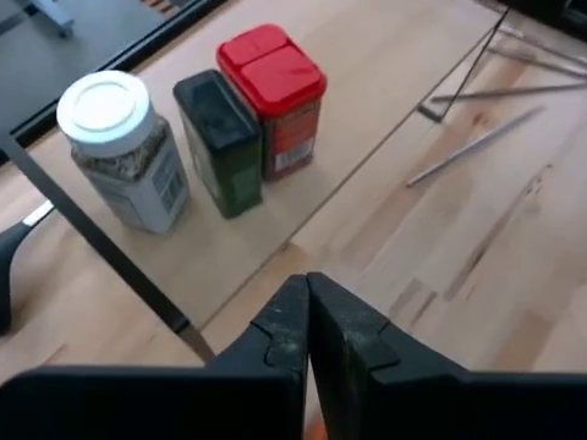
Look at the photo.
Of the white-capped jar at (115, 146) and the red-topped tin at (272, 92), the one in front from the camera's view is the white-capped jar.
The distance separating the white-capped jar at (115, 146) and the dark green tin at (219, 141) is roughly 5.5 cm.
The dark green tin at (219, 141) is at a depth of 21.5 cm.
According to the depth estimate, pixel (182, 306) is 24.9 cm from the camera.
